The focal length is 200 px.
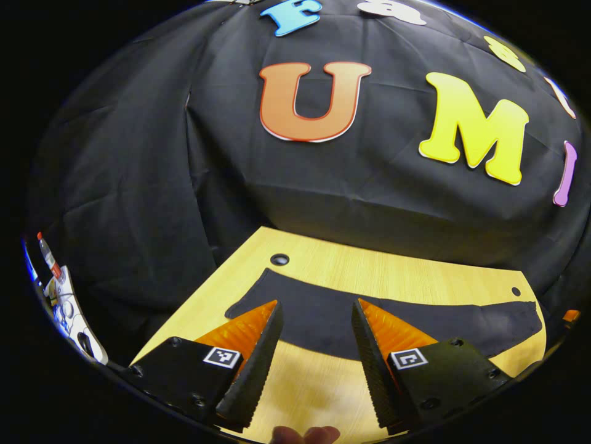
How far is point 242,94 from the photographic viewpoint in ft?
1.434

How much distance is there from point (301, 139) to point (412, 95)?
0.300 metres

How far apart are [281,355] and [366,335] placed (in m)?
0.270

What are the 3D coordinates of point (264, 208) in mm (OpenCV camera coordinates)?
(-101, -48, 631)

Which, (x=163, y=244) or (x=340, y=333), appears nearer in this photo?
(x=340, y=333)

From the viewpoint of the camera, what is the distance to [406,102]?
30.9cm

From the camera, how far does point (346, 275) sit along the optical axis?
18.42 inches

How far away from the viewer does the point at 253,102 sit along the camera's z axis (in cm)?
44.6

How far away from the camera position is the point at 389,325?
94 millimetres

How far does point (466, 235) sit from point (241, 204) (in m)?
0.744

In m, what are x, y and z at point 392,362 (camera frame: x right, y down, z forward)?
(0.038, 0.069, 0.056)

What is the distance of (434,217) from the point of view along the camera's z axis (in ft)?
1.386

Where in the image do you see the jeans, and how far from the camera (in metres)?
[325,320], 0.339 metres

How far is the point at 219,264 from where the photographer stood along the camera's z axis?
804 mm

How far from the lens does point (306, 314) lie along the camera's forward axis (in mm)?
354

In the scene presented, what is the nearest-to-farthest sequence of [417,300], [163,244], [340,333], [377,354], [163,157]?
[377,354] → [340,333] → [417,300] → [163,157] → [163,244]

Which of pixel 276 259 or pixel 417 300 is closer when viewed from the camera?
pixel 417 300

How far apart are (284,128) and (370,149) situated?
0.737ft
